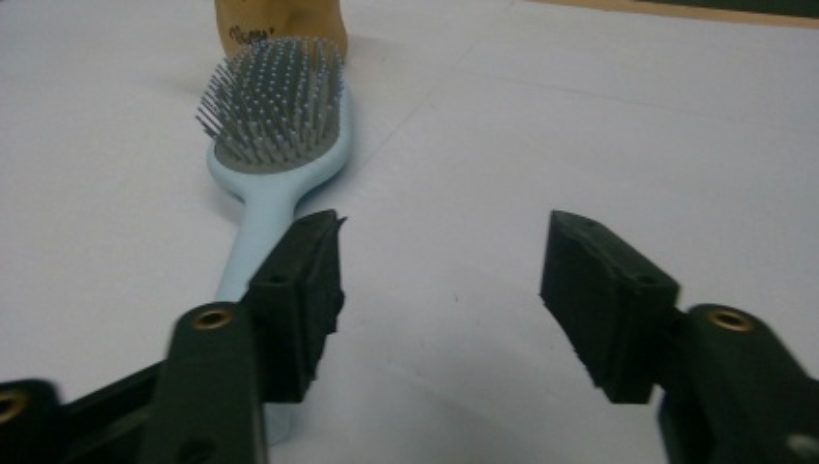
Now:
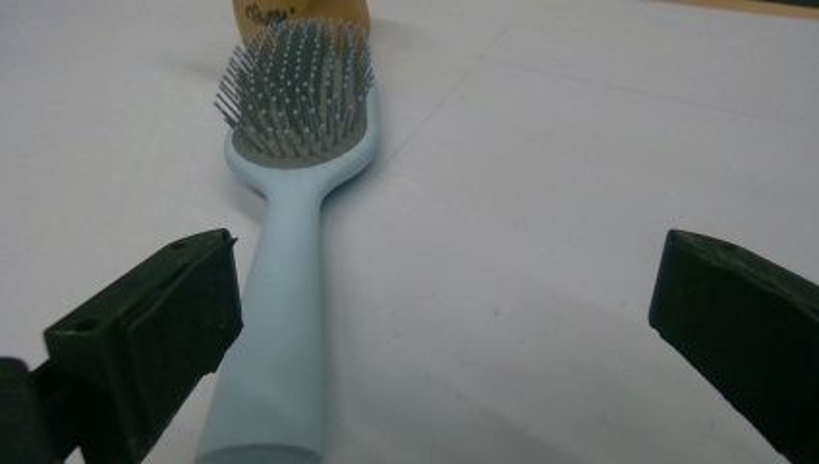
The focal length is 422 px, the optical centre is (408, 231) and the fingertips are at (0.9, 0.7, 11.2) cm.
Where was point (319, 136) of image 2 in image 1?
[292, 143]
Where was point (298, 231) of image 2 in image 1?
[271, 231]
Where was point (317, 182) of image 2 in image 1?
[291, 186]
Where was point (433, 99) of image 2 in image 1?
[405, 108]
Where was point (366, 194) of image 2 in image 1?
[338, 196]
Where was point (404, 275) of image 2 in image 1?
[371, 268]
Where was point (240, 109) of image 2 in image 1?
[220, 121]
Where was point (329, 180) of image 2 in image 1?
[302, 184]
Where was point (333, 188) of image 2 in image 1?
[306, 191]
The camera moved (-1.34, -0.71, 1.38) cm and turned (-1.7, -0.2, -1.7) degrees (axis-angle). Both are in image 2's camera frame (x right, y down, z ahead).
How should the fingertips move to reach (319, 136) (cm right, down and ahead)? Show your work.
Same point in image 1: (292, 143)
Lens distortion: small
With the camera's turn undone = (292, 143) rotated by (1.7, 0.2, 1.7) degrees = (296, 127)
Disparity in x = 296 − 319 = -23 px
Pixels from centre = 296 − 408 = -112 px
Depth = (focal length × move right − pixels from centre × move ahead) / disparity = (422 × (-1.34) − (-112) × 1.38) / (-23) = (-565.48 − (-154.56)) / (-23) = -410.92 / (-23) = 17.9 cm
Right of the camera = (x − centre x) × depth / focal length = (319 − 408) × 17.9 / 422 = -3.8 cm
Down from the camera = (y − centre y) × depth / focal length = (136 − 231) × 17.9 / 422 = -4.0 cm
From the fingertips = (right, down, depth) − fingertips = (-3.8, -4.0, 17.9) − (0.9, 0.7, 11.2) = (-4.7, -4.7, 6.7) cm
Between the fingers? no
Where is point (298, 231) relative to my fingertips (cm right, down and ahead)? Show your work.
Same point in image 1: (271, 231)
Lens distortion: small
With the camera's turn undone = (271, 231) rotated by (1.7, 0.2, 1.7) degrees = (273, 214)
Disparity in x = 273 − 298 = -25 px
Pixels from centre = 273 − 408 = -135 px
Depth = (focal length × move right − pixels from centre × move ahead) / disparity = (422 × (-1.34) − (-135) × 1.38) / (-25) = (-565.48 − (-186.3)) / (-25) = -379.18 / (-25) = 15.2 cm
Right of the camera = (x − centre x) × depth / focal length = (298 − 408) × 15.2 / 422 = -4.0 cm
Down from the camera = (y − centre y) × depth / focal length = (231 − 231) × 15.2 / 422 = 0.0 cm
From the fingertips = (right, down, depth) − fingertips = (-4.0, 0.0, 15.2) − (0.9, 0.7, 11.2) = (-4.9, -0.7, 4.0) cm
Between the fingers? no
